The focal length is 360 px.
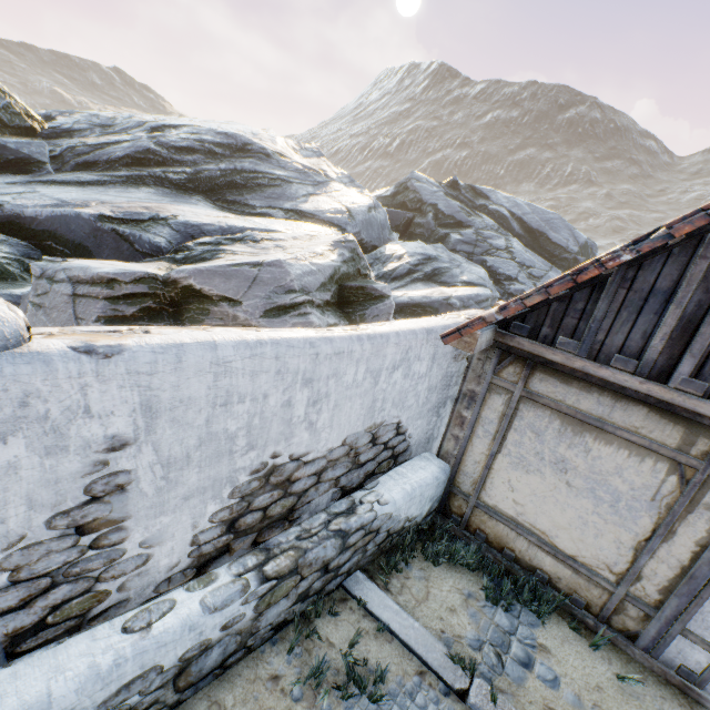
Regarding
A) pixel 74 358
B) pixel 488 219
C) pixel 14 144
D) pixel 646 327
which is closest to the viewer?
pixel 74 358

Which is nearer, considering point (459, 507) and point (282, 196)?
point (459, 507)

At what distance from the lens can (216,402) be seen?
104 inches

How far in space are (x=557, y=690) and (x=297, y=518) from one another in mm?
3147

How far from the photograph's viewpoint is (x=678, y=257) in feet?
10.2

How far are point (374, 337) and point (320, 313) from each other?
3.35 m

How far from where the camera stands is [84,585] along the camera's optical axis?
8.18 feet

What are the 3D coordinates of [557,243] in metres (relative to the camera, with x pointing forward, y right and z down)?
(20.75, 11.83, -6.52)

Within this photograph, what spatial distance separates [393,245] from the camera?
16672mm

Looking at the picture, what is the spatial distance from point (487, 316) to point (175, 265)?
291 inches

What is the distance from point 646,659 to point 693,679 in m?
0.39

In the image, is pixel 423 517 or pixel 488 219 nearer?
pixel 423 517

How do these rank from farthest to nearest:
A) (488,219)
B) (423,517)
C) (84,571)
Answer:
(488,219)
(423,517)
(84,571)

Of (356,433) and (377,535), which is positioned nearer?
(356,433)

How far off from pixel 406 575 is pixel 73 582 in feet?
11.5

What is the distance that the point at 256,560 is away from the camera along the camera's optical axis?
3.30 m

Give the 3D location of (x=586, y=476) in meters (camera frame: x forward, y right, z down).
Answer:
(4.08, 2.66, 1.40)

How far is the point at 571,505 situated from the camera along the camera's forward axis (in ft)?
13.9

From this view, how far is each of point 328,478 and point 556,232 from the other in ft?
76.4

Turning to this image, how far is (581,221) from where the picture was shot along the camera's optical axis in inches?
2354

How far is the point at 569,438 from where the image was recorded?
13.5 feet

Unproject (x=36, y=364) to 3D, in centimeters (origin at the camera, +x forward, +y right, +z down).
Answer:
(183, -164, 5)

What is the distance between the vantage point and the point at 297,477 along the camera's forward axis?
3.62 meters
